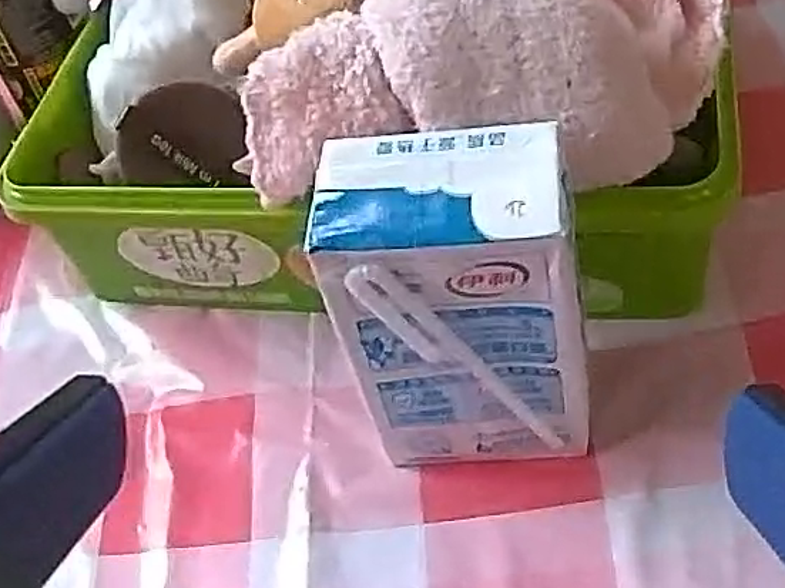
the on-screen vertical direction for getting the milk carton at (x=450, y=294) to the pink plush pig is up
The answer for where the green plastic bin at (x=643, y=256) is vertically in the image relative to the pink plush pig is down.
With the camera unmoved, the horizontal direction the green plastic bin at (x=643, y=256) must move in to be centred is left.
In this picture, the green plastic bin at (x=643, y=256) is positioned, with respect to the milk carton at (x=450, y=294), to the right.
